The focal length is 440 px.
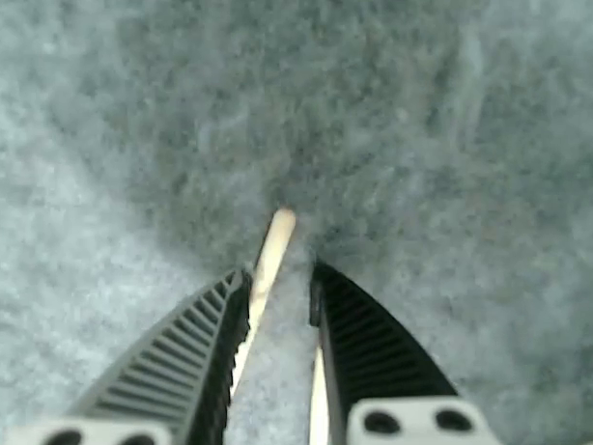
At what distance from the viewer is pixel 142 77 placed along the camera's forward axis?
10.1cm

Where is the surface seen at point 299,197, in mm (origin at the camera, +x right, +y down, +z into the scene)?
(1, -6, 112)

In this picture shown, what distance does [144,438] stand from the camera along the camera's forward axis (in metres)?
0.070

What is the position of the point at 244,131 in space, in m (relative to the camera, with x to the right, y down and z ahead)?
(-0.013, -0.022, 0.106)

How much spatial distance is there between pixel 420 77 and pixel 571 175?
4.7 centimetres

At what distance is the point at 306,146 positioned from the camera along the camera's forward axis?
10.7cm

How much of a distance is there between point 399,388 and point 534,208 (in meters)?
0.063

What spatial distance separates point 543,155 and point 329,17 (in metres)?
0.062

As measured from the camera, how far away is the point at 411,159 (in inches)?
4.27

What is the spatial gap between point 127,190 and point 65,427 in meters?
0.058

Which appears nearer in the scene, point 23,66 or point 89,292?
point 23,66

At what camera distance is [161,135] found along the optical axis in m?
0.106

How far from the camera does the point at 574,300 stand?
0.125 m

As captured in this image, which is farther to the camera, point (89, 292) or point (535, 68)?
point (89, 292)

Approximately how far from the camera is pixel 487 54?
0.326 feet

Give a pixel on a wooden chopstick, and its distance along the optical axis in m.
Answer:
[273, 248], 0.117 m

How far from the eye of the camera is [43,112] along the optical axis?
4.10 inches
